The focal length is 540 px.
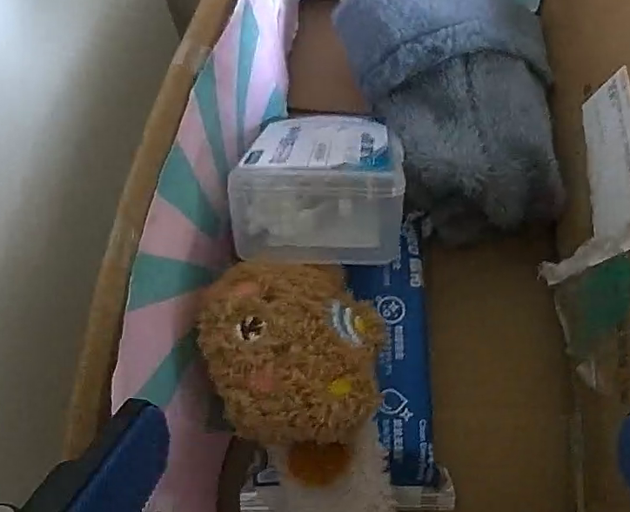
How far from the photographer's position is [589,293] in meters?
0.195

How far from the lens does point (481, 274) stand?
0.232m

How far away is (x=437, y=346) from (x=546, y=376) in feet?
0.165

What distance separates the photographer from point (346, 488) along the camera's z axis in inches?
6.85

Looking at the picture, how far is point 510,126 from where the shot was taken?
0.687 ft

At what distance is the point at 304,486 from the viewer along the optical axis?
17.6cm

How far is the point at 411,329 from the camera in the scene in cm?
21.4

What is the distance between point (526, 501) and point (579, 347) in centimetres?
6.9

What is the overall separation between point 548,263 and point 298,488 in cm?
14.6

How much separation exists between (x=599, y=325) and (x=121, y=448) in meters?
0.177

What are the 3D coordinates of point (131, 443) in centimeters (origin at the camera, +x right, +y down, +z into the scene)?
(-3.5, 3.4, 9.2)

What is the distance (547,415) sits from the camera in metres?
0.204

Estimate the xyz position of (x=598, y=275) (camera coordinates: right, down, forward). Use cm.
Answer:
(11.1, 0.6, 18.9)

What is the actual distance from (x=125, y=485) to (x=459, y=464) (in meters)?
0.152

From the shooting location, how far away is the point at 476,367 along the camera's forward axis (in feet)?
0.709

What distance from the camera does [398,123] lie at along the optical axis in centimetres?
21.6

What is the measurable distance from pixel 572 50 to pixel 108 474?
242 mm

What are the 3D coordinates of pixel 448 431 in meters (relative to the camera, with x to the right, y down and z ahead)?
(0.054, 0.072, 0.206)
